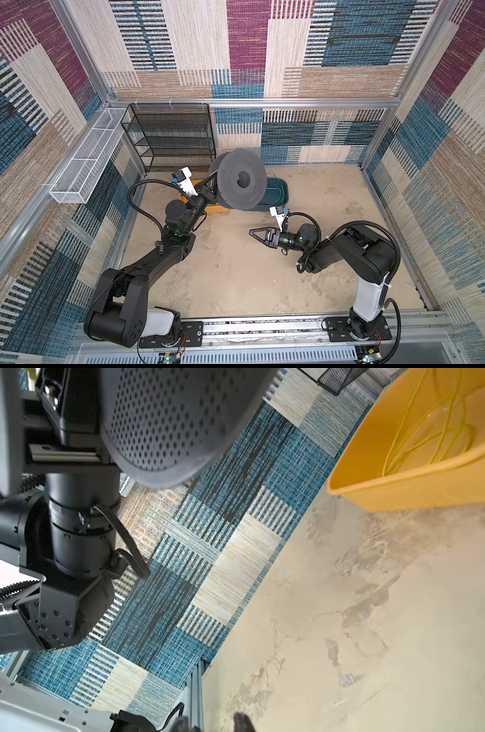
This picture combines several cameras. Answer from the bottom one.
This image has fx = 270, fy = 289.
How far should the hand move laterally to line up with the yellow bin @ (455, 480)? Estimate: 0.184m right.
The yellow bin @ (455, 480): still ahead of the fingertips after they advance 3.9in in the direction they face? Yes
